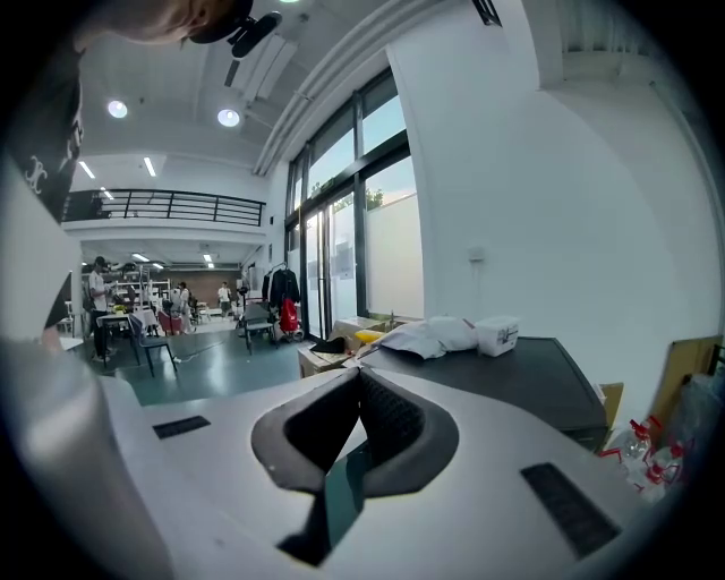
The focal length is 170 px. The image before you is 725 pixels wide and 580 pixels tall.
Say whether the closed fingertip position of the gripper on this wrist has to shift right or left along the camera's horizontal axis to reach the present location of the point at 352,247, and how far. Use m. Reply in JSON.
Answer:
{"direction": "left", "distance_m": 0.089}

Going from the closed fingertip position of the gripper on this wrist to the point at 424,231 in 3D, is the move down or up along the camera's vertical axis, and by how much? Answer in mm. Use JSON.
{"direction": "up", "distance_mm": 426}

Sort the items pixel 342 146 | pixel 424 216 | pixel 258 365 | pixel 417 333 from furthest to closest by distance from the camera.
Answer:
pixel 342 146 → pixel 258 365 → pixel 424 216 → pixel 417 333

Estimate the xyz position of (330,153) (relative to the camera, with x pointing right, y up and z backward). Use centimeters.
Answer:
(-54.8, 238.7, -266.9)

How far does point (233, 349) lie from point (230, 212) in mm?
3737

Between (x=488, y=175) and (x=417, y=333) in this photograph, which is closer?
(x=417, y=333)

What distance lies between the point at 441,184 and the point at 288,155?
4.475 m

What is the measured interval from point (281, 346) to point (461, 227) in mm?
3136

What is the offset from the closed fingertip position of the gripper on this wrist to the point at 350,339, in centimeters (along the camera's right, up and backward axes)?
(-7.9, -44.2, -137.8)

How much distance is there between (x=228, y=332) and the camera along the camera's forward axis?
11.874 feet

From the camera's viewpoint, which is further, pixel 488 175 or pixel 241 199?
pixel 241 199

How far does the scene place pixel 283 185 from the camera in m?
3.880

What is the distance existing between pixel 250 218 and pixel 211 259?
2.596 metres

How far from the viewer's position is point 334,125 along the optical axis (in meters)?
2.612

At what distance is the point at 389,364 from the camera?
1.444 ft

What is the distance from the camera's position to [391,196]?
176.4cm

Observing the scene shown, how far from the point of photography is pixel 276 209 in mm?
3793

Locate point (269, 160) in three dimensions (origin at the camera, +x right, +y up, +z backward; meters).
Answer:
(-2.566, 3.485, -3.870)

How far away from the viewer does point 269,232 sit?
4.083 m

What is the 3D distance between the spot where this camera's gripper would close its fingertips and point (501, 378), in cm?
38.7

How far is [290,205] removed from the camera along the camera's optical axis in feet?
12.608

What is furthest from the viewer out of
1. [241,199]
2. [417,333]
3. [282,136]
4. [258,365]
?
[241,199]

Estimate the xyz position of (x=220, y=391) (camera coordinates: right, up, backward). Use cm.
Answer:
(-149.1, -114.8, -134.2)

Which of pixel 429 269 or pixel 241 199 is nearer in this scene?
pixel 429 269

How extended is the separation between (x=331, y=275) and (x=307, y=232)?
117.2cm

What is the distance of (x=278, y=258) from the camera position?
3.835 meters

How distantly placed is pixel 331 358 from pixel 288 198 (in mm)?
4134
